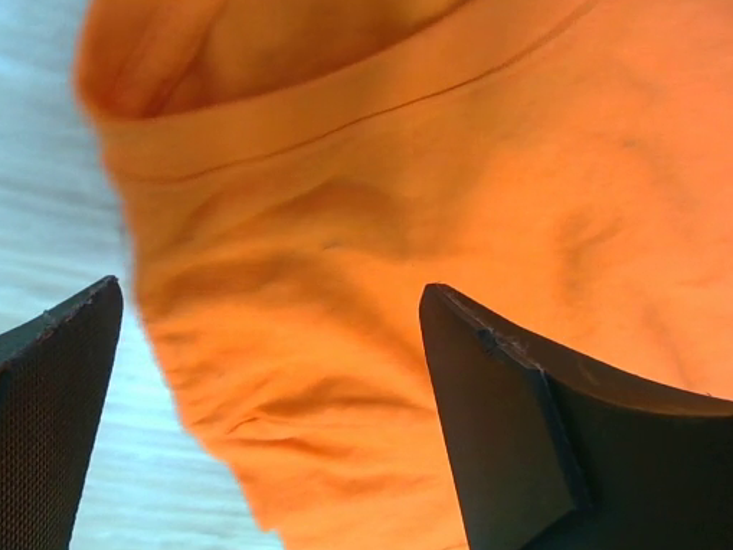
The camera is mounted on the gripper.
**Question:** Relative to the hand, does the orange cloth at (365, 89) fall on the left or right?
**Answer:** right

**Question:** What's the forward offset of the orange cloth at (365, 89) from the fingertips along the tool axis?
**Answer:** approx. 2.8 centimeters

